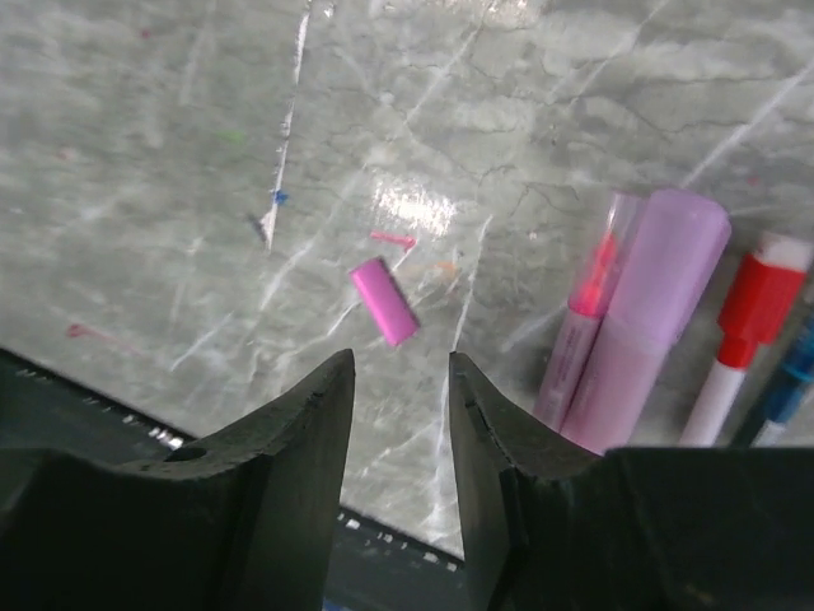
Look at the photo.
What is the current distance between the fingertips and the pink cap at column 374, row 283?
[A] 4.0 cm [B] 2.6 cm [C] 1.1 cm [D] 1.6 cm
[A]
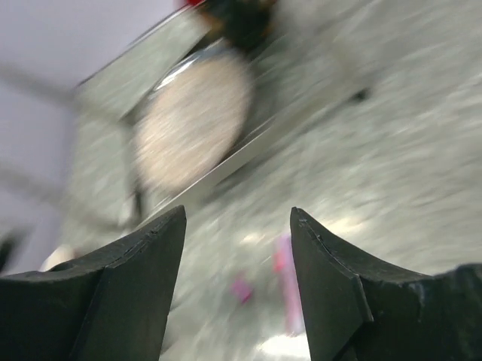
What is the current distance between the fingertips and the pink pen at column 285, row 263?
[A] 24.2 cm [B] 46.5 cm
[A]
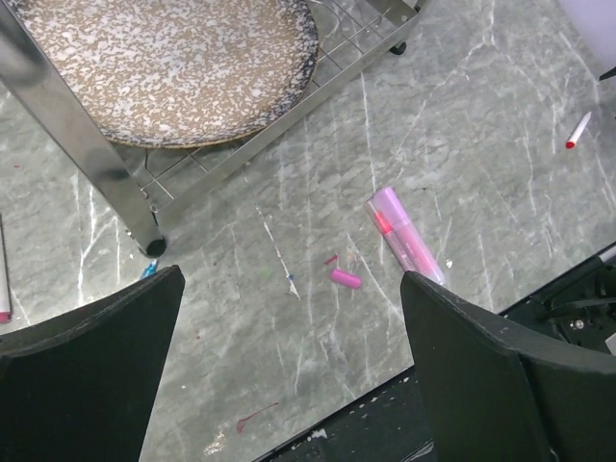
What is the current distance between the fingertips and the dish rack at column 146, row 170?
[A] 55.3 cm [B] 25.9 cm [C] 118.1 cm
[B]
